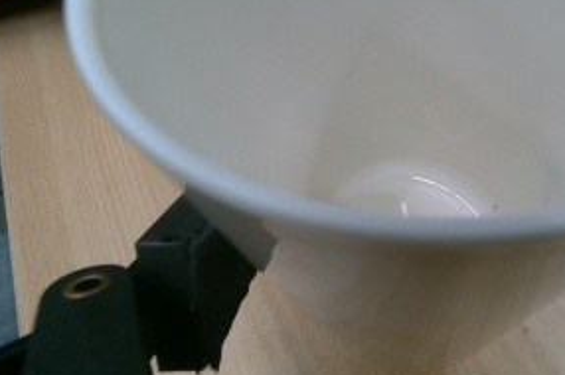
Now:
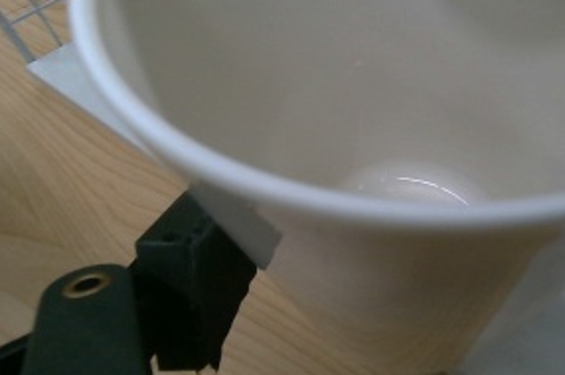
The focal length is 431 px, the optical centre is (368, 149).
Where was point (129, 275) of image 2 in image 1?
on the gripper
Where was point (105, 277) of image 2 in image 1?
on the gripper
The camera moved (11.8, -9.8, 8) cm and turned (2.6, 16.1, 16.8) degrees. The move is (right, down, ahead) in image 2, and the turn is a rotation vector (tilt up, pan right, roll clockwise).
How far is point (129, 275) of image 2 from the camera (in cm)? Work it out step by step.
Match in image 1: it moves with the camera, so can't triangulate
Estimated depth ≈ 6.5 cm
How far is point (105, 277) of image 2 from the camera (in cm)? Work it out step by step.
Match in image 1: it moves with the camera, so can't triangulate
Estimated depth ≈ 6.5 cm
